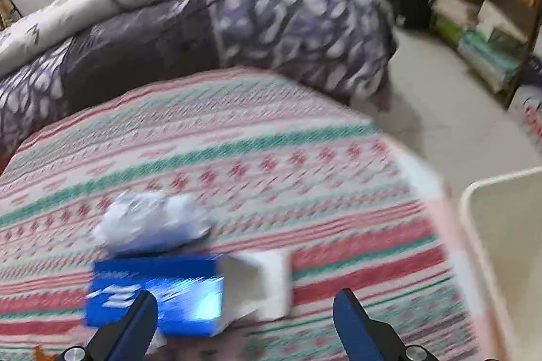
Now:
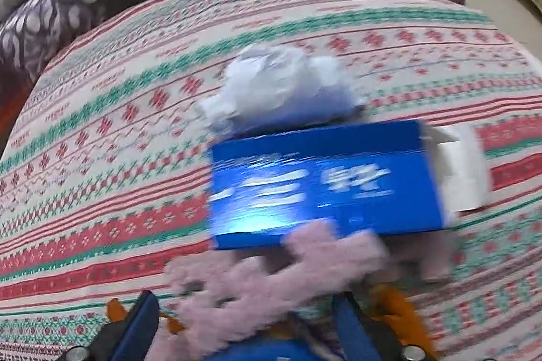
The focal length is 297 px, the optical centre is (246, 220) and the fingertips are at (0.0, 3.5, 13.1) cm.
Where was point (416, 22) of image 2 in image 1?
[285, 148]
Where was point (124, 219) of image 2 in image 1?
[52, 294]
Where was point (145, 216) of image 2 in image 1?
[64, 295]
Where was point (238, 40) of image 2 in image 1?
[139, 169]
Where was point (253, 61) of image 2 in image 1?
[121, 206]
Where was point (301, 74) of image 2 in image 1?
[151, 217]
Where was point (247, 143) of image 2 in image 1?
[110, 263]
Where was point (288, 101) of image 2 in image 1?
[139, 237]
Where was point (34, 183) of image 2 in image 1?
[0, 251]
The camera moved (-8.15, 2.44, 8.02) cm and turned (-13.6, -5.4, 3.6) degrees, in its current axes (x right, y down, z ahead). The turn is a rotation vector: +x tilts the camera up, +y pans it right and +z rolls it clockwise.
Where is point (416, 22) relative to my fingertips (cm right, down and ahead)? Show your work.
Same point in image 1: (285, 148)
Lens distortion: too large to triangulate
Estimated depth ≈ 17.3 cm
Right of the camera ≈ 14.0 cm
Down from the camera ≈ -16.2 cm
From the fingertips = (right, down, depth) - fingertips = (14.0, -16.2, 17.3) - (0.0, 3.5, 13.1) = (14.0, -19.7, 4.2) cm
Between the fingers? no
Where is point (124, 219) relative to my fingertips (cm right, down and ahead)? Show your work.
Same point in image 1: (52, 294)
Lens distortion: too large to triangulate
Estimated depth ≈ 19.0 cm
Right of the camera ≈ -8.2 cm
Down from the camera ≈ -0.1 cm
From the fingertips = (right, down, depth) - fingertips = (-8.2, -0.1, 19.0) - (0.0, 3.5, 13.1) = (-8.2, -3.6, 5.9) cm
Between the fingers? no
